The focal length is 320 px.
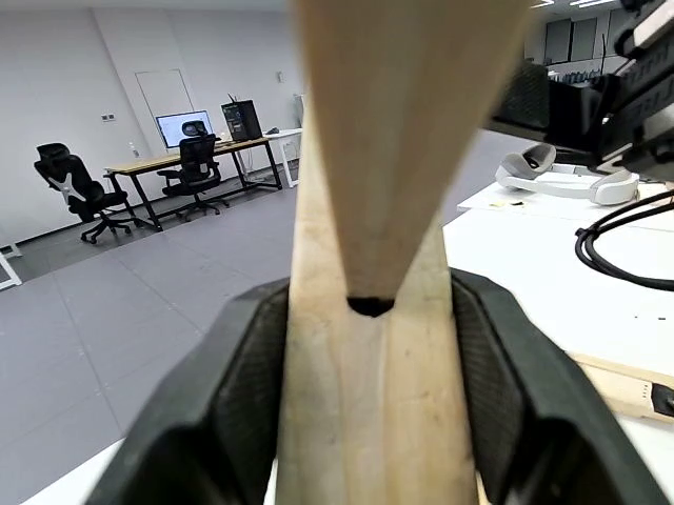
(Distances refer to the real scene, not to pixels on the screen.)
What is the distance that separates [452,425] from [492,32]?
0.069m

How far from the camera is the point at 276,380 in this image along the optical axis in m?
0.071

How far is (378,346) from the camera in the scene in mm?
73

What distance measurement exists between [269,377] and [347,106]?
0.056 m

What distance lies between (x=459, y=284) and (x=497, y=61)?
5.0 cm

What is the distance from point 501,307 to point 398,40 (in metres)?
0.053

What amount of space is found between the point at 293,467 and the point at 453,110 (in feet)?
0.239

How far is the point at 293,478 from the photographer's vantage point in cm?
6.8

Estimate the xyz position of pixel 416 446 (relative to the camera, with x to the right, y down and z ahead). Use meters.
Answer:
(0.013, 0.038, 0.068)

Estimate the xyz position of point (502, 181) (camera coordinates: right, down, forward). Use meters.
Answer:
(0.399, -0.240, 0.872)

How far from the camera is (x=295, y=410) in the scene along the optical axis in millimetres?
71

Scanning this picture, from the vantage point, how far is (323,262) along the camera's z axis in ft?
0.266

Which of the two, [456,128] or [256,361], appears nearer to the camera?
[456,128]

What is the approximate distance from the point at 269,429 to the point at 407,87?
0.067 m

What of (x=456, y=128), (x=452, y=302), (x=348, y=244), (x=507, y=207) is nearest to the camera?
(x=456, y=128)

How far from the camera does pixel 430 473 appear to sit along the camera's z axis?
0.067m

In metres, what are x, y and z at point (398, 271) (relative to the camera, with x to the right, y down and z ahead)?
(0.008, 0.000, 0.062)

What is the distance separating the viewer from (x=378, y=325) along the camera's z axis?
0.074 metres

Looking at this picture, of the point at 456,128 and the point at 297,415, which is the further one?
the point at 297,415

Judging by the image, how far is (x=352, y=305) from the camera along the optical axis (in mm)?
75

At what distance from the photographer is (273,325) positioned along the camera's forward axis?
72 mm

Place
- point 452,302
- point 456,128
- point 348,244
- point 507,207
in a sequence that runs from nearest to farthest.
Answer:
1. point 456,128
2. point 348,244
3. point 452,302
4. point 507,207
